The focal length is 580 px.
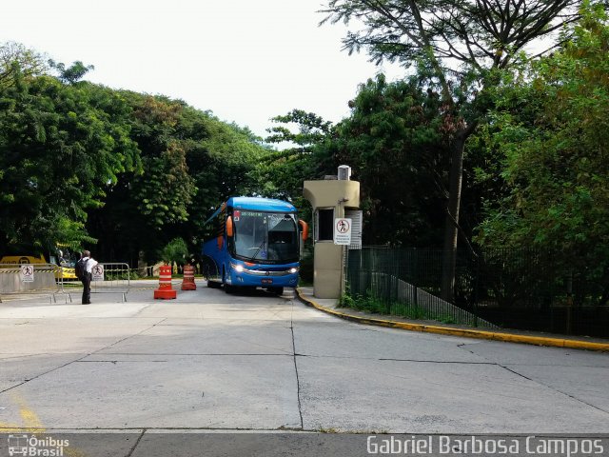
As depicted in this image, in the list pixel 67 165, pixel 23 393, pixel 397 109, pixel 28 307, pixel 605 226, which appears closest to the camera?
pixel 23 393

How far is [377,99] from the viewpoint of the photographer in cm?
2273

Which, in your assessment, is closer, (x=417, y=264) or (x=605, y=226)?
(x=605, y=226)

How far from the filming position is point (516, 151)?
46.7ft

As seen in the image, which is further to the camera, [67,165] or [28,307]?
[67,165]

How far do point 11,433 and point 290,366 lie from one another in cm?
415

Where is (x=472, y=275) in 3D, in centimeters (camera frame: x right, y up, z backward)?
(425, -119, -1471)

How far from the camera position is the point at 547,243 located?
43.2 feet

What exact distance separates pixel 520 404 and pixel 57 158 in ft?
79.8

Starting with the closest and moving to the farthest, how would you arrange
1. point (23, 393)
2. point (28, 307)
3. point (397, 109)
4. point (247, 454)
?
point (247, 454)
point (23, 393)
point (28, 307)
point (397, 109)

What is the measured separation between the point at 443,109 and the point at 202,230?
26.7m

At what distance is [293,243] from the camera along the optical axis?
923 inches

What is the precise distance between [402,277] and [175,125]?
109 feet

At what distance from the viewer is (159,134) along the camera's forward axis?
138ft

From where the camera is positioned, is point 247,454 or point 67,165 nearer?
point 247,454

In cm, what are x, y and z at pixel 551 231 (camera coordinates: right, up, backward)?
(547, -7, -1288)

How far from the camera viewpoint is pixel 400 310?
1625 centimetres

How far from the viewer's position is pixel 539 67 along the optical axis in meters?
15.3

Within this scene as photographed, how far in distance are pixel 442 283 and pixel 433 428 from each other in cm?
1028

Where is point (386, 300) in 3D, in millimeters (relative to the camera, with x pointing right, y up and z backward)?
(2388, -2085, -16859)

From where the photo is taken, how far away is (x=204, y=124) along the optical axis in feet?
156

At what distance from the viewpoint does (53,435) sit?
5.20 meters

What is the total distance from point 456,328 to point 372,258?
4.90 meters
